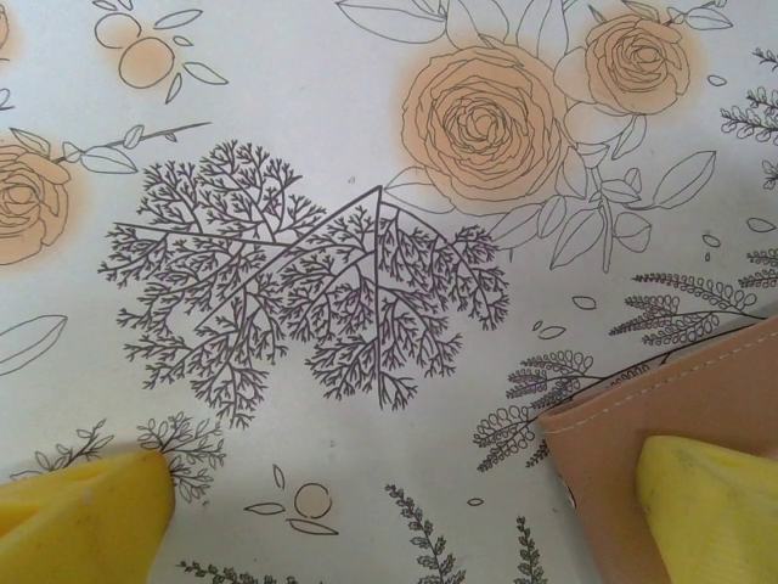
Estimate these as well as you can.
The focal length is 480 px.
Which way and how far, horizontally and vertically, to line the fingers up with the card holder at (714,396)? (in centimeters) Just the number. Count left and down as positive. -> [-6.4, -1.0]
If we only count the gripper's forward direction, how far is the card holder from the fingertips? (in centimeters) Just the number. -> 0.9
